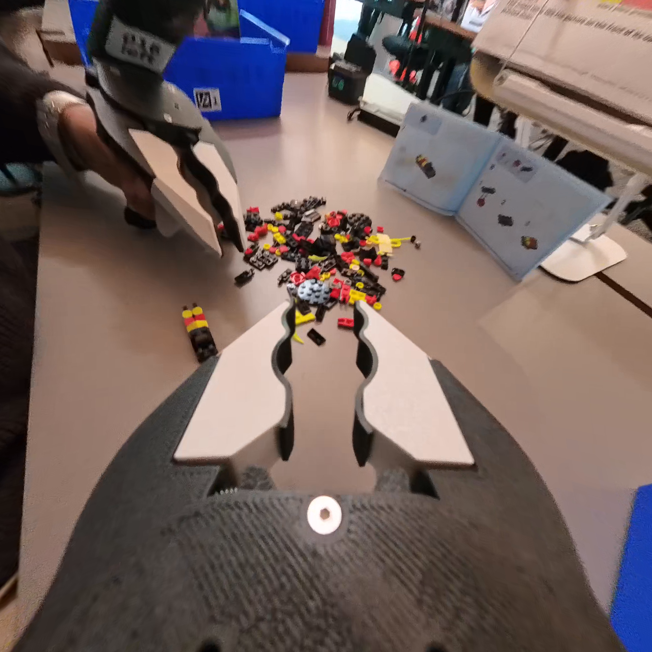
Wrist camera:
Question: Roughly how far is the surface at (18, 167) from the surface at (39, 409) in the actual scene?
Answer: roughly 1913 mm

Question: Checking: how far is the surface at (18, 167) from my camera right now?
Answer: Approximately 1325 mm.

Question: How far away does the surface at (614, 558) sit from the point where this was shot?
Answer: Somewhere near 176 mm.

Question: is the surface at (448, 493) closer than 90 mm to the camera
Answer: yes

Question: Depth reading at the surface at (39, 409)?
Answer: 183 mm.

